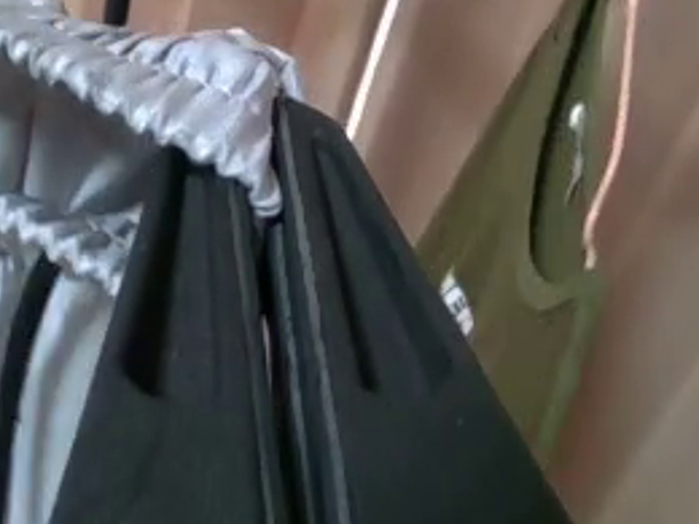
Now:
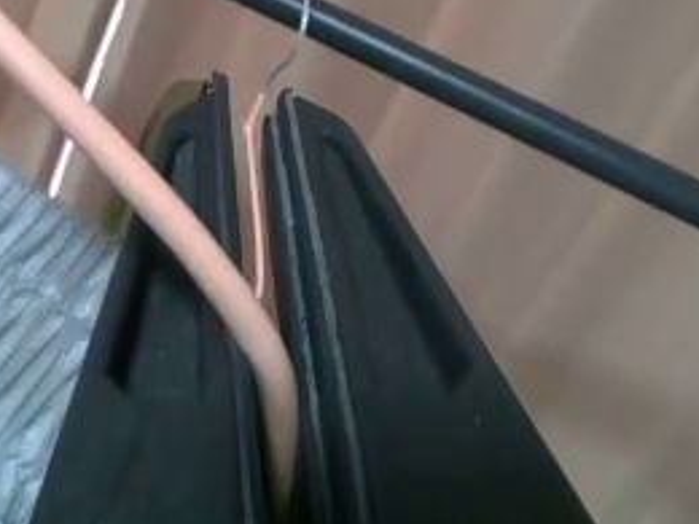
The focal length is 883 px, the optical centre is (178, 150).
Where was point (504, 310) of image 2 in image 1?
out of view
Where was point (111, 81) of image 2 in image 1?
out of view
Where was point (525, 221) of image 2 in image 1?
out of view
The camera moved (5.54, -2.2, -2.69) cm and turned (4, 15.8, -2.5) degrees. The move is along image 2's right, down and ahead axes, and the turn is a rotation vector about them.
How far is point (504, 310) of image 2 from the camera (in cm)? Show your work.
In image 1: out of view, so can't triangulate
Depth ≈ 74.9 cm
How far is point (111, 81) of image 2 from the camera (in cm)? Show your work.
In image 1: out of view, so can't triangulate
Depth ≈ 77.2 cm
